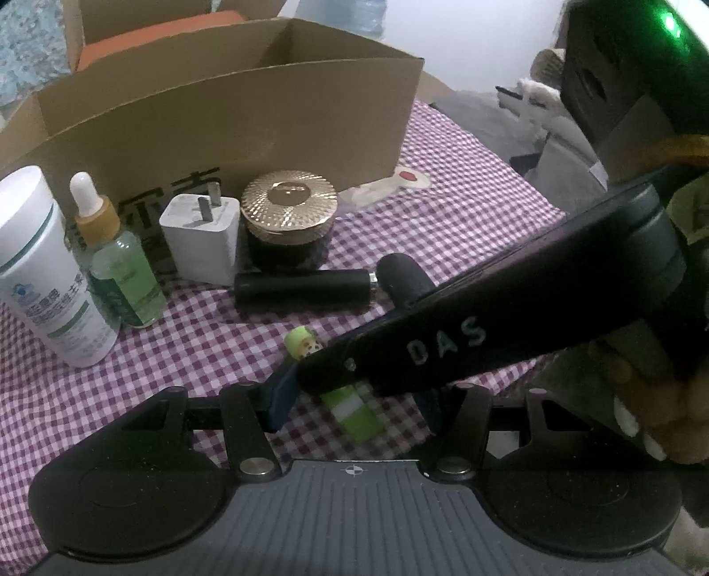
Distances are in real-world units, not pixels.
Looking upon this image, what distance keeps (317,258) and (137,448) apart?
0.16 meters

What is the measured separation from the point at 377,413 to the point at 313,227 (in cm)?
10.2

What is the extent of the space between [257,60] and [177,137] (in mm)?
246

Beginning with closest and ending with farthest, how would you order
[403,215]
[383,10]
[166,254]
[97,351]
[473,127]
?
[97,351] → [166,254] → [403,215] → [383,10] → [473,127]

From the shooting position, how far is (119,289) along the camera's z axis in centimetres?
13.5

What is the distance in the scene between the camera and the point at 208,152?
161 millimetres

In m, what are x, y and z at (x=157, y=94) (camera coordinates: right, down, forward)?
(-0.094, -0.094, 0.116)

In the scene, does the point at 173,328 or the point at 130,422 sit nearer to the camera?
the point at 130,422

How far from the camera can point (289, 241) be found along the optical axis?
0.571 ft

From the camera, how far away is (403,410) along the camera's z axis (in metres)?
0.16

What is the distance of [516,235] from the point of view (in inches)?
10.29

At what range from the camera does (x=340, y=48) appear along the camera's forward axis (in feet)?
0.82

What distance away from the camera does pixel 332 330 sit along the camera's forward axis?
7.20 inches

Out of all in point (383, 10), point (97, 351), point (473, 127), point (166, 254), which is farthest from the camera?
point (473, 127)

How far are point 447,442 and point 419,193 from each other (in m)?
0.23

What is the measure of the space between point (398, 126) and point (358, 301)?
148 mm

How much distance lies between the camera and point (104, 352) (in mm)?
147

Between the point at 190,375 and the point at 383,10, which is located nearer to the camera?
the point at 190,375

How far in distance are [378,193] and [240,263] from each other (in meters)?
0.13

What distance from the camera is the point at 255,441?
6.9cm

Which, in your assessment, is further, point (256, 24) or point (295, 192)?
point (256, 24)

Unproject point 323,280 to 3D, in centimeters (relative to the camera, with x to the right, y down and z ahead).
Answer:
(-1.8, -0.6, 17.9)

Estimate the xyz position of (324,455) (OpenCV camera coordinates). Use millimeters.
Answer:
(-14, 76, 141)
